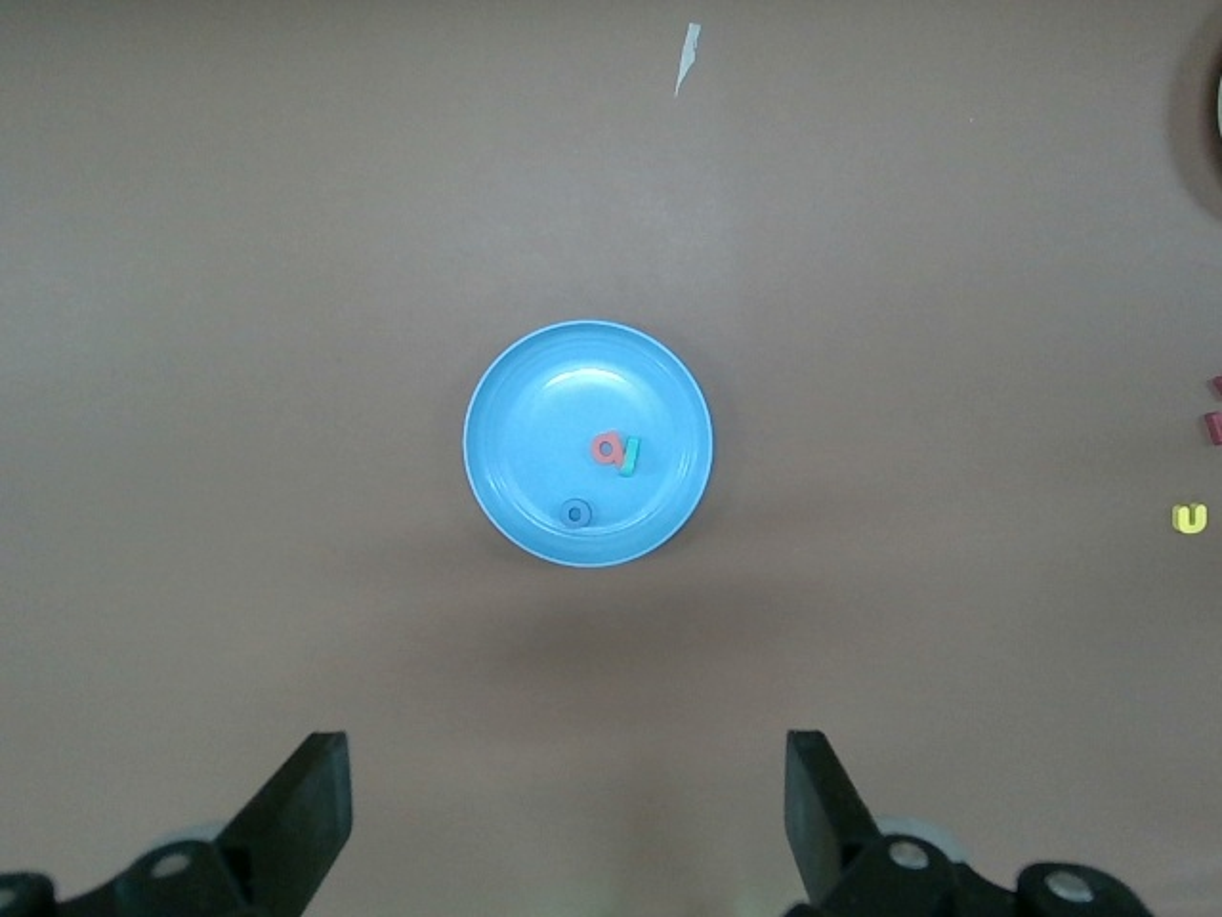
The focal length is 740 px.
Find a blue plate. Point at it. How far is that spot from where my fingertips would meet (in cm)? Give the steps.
Where the fingertips would meet: at (570, 746), depth ≈ 16.4 cm
Blue plate: at (587, 438), depth ≈ 60.6 cm
Ahead = object depth - fingertip depth = 60.6 - 16.4 = 44.2 cm
Right of the fingertips ≈ -1.4 cm
Down from the fingertips ≈ -8.6 cm
Total distance = √(ahead² + right² + down²) = √(44.2² + (-1.4)² + (-8.6)²) = 45.1 cm
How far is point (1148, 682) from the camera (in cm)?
64.6
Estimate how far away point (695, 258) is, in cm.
58.9
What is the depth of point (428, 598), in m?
0.632
